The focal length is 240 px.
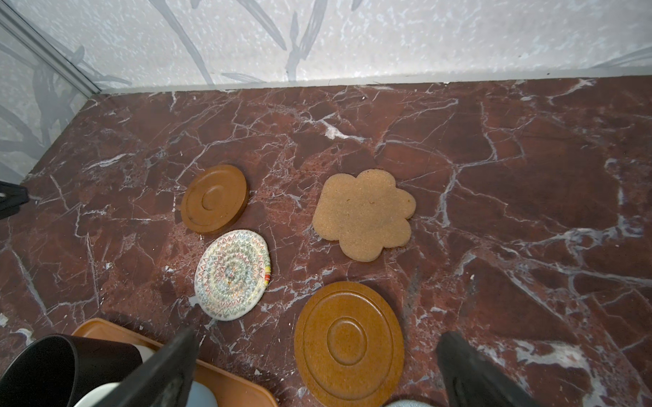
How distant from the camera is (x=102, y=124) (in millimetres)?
528

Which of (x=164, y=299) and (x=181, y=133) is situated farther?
(x=181, y=133)

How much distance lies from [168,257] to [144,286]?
0.148 ft

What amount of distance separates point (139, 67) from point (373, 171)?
602 millimetres

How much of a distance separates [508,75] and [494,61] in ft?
0.12

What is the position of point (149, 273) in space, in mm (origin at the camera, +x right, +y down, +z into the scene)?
(-253, 94, 333)

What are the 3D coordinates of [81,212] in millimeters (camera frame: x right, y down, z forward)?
(-442, 16, 414)

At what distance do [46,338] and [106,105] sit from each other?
569mm

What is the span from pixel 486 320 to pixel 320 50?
43.7 cm

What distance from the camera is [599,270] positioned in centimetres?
24.3

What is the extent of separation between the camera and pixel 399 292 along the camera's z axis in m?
0.27

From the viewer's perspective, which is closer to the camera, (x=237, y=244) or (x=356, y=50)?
(x=237, y=244)

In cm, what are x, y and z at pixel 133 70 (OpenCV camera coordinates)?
(-46.4, -30.0, 55.6)

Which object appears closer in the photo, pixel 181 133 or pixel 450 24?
pixel 450 24

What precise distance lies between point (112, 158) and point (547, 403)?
0.70 m

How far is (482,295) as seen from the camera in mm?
250

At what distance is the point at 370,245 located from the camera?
28.6cm

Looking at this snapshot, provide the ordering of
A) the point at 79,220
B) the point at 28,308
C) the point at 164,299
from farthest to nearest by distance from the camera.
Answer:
1. the point at 79,220
2. the point at 28,308
3. the point at 164,299

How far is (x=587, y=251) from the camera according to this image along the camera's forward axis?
25.2 cm

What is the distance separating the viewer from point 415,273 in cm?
27.1

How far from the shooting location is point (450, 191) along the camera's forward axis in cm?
30.5

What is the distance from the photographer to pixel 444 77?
1.270 feet

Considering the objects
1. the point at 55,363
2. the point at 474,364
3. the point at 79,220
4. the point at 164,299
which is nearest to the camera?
the point at 474,364
